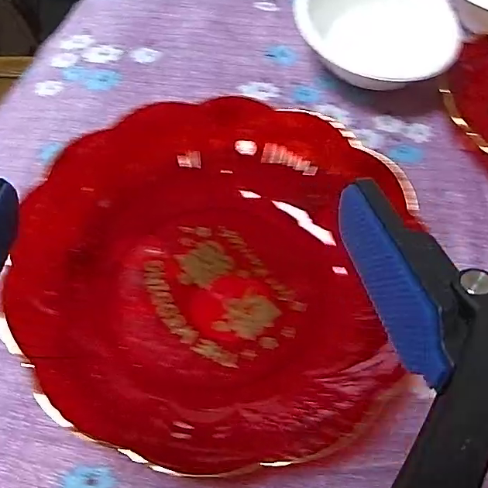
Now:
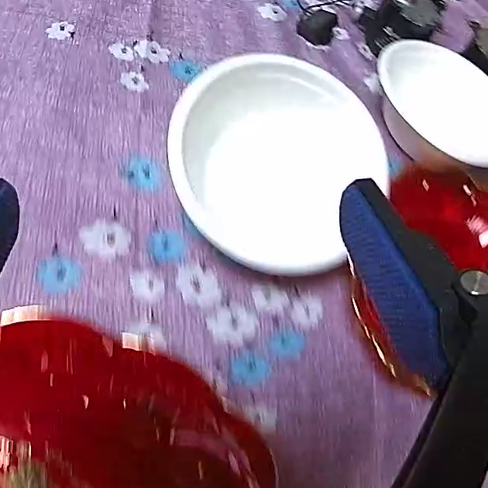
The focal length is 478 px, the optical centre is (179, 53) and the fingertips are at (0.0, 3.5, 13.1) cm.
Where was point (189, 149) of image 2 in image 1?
[315, 19]
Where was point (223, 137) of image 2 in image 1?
[339, 19]
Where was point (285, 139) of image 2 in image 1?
[382, 22]
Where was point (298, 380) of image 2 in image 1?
[420, 178]
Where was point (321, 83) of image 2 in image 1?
out of view
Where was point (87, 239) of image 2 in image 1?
[246, 91]
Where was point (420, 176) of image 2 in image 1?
[487, 37]
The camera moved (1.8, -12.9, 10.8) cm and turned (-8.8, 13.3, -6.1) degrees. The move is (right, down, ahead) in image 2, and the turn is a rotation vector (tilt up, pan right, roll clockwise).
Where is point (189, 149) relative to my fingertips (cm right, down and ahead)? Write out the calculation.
Match in image 1: (315, 19)
Lens distortion: small
With the camera's turn undone = (315, 19) rotated by (8.8, -13.3, 6.1) degrees = (209, -45)
Parallax in y = -45 − 149 = -194 px
Pixels from centre = -45 − 53 = -98 px
Depth = (focal length × move down − pixels from centre × move ahead) ÷ parallax = (478 × (-12.9) − (-98) × 10.8) ÷ (-194) = (-6166.2 − (-1058.4)) ÷ (-194) = -5107.8 ÷ (-194) = 26.3 cm
Right of the camera = (x − centre x) × depth ÷ focal length = (189 − 179) × 26.3 ÷ 478 = 0.6 cm
Down from the camera = (y − centre y) × depth ÷ focal length = (149 − 53) × 26.3 ÷ 478 = 5.3 cm
Offset = (right, down, depth) − fingertips = (0.6, 5.3, 26.3) − (0.0, 3.5, 13.1) = (0.6, 1.8, 13.2) cm
If I closed now, would that point be between the fingertips? no
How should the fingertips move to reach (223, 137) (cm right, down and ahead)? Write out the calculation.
Match in image 1: (339, 19)
Lens distortion: small
With the camera's turn undone = (339, 19) rotated by (8.8, -13.3, 6.1) degrees = (231, -42)
Parallax in y = -42 − 137 = -179 px
Pixels from centre = -42 − 53 = -95 px
Depth = (focal length × move down − pixels from centre × move ahead) ÷ parallax = (478 × (-12.9) − (-95) × 10.8) ÷ (-179) = (-6166.2 − (-1026)) ÷ (-179) = -5140.2 ÷ (-179) = 28.7 cm
Right of the camera = (x − centre x) × depth ÷ focal length = (223 − 179) × 28.7 ÷ 478 = 2.6 cm
Down from the camera = (y − centre y) × depth ÷ focal length = (137 − 53) × 28.7 ÷ 478 = 5.0 cm
Offset = (right, down, depth) − fingertips = (2.6, 5.0, 28.7) − (0.0, 3.5, 13.1) = (2.6, 1.5, 15.6) cm
If I closed now, would that point be between the fingertips? no
